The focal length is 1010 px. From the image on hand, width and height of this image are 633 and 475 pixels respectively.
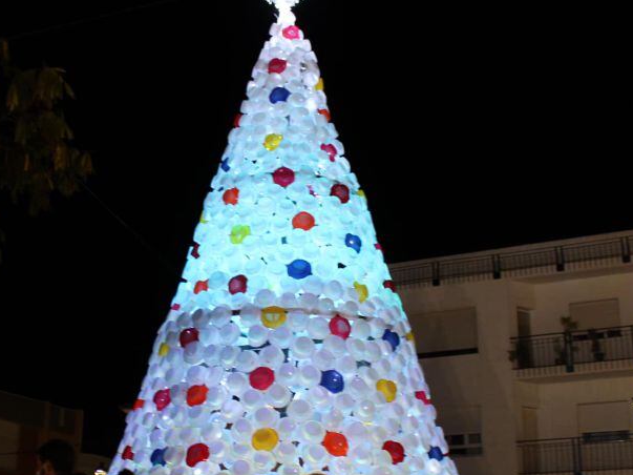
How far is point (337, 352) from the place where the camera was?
863cm

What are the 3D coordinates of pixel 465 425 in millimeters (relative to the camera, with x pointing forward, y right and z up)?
(23554, 3437, -4341)

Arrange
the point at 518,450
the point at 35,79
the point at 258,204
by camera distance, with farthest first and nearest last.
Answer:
1. the point at 518,450
2. the point at 258,204
3. the point at 35,79

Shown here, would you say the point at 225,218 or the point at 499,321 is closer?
the point at 225,218

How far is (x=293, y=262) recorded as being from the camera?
8912 mm

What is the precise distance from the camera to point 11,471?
3479 centimetres

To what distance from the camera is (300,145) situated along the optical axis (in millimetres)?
9526

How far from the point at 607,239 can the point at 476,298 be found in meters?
3.32

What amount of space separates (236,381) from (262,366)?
0.27 m

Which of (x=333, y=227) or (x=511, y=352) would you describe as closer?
(x=333, y=227)

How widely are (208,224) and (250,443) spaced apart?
2240 mm

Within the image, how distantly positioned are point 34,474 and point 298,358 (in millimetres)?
29168

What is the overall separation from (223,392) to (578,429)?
17138 millimetres

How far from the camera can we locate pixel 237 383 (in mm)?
8491

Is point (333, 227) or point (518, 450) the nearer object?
point (333, 227)

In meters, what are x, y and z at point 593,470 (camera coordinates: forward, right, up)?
(22.61, 6.08, -5.13)

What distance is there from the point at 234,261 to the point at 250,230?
0.31 meters

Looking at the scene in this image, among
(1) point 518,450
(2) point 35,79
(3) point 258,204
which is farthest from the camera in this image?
(1) point 518,450

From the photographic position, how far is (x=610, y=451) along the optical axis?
74.7ft

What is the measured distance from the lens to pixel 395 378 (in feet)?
29.3

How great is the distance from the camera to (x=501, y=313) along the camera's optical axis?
24.5m

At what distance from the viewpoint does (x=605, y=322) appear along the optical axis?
80.8 feet

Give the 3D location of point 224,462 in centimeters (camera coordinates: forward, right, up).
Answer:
(817, -75, -185)
